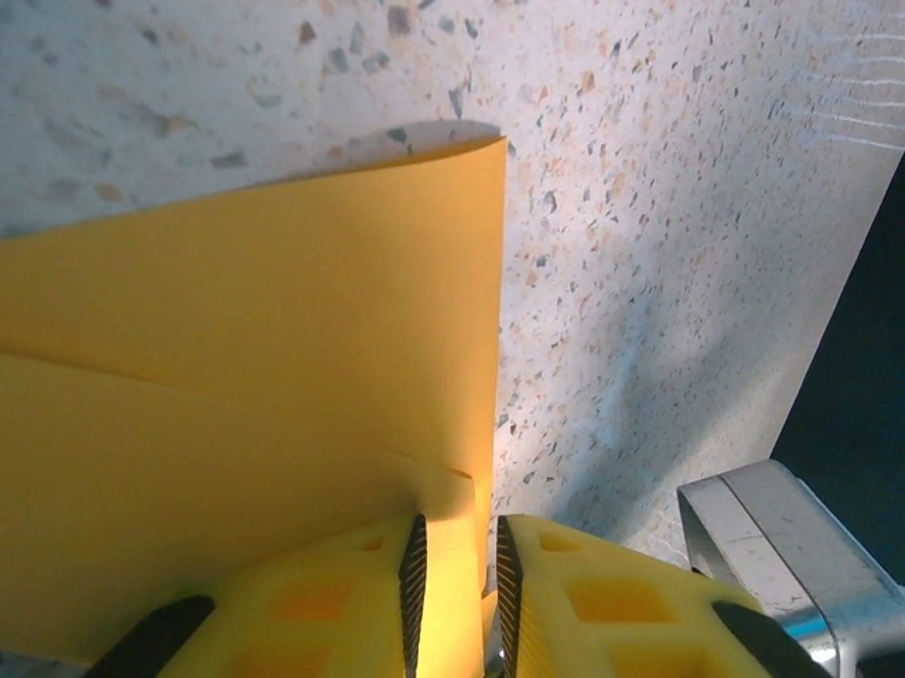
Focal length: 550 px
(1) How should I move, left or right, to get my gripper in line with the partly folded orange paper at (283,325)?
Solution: Left.
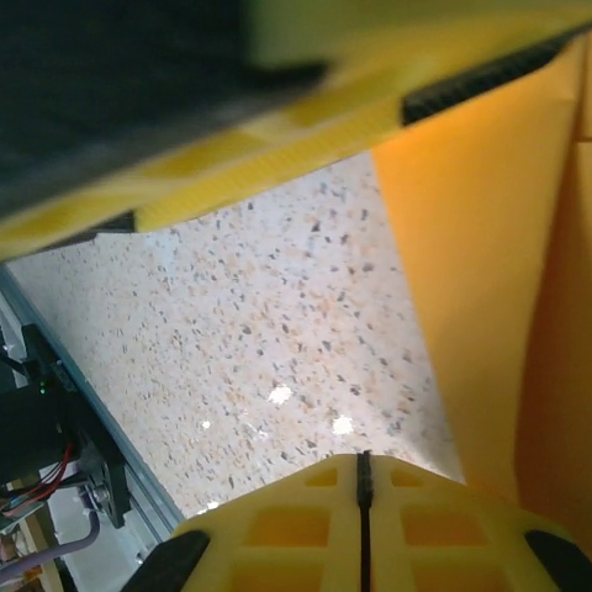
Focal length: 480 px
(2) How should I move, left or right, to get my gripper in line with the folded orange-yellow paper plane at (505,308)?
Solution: Right.
